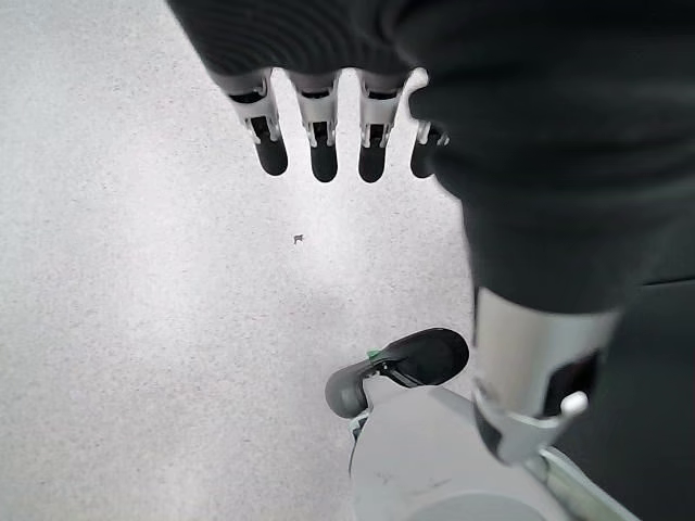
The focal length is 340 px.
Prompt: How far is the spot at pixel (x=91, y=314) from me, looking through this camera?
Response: about 0.46 metres

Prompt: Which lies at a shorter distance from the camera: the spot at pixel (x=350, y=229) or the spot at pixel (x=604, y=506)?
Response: the spot at pixel (x=604, y=506)

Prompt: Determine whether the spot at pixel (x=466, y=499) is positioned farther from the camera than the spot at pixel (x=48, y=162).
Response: no

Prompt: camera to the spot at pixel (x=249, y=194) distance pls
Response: about 0.51 metres

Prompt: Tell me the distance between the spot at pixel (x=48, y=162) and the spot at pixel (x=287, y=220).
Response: about 0.35 metres

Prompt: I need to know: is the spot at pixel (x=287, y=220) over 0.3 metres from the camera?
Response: yes

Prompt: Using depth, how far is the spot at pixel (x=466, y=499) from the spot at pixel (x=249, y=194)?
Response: about 0.47 metres

